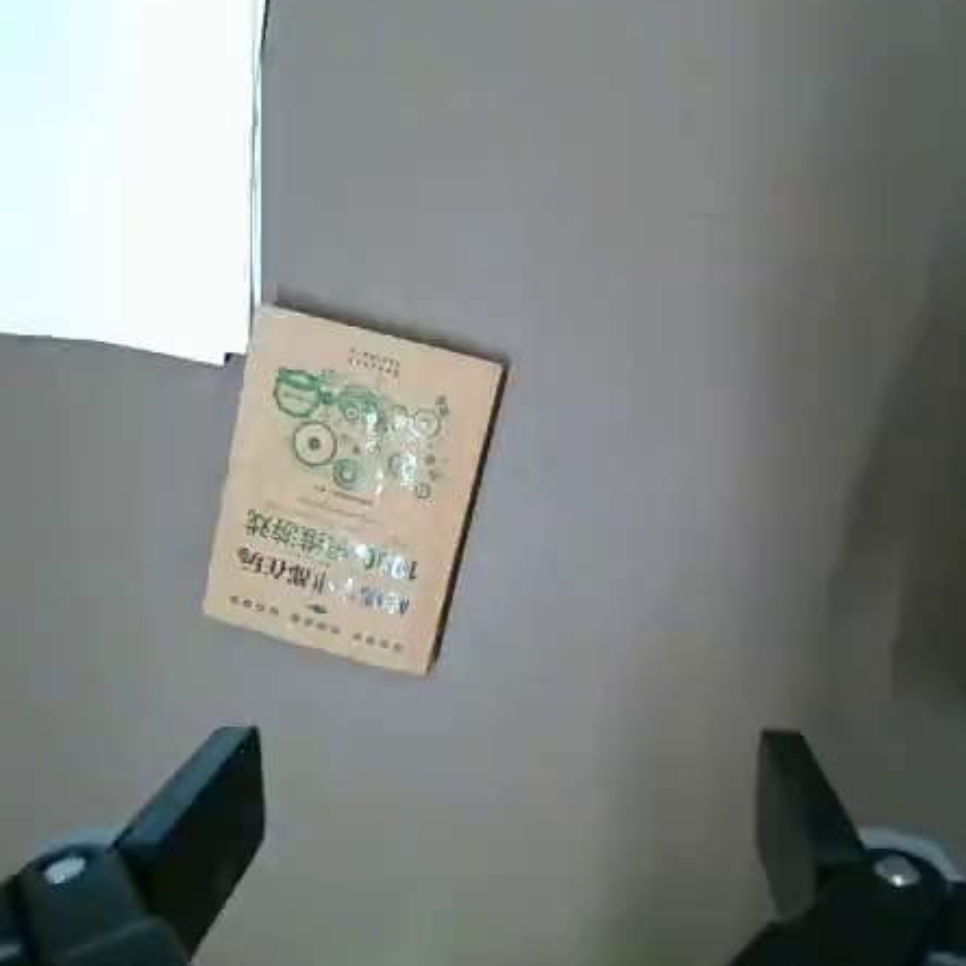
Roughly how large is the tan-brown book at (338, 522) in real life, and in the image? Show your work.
True span ~ 23.2 cm
Opposite edges: (309, 648), (382, 334)
Span in pixels = sqrt((382 - 309)**2 + (648 - 334)**2) = 322 px
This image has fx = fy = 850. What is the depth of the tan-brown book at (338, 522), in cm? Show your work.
Depth = focal length * true span / span in pixels = 850 * 23.2 / 322 = 61.2 cm
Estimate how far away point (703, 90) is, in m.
0.532
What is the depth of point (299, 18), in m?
0.543
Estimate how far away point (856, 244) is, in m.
0.543
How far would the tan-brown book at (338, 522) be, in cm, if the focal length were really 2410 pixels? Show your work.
Depth = focal length * true span / span in pixels = 2410 * 23.2 / 322 = 173.6 cm
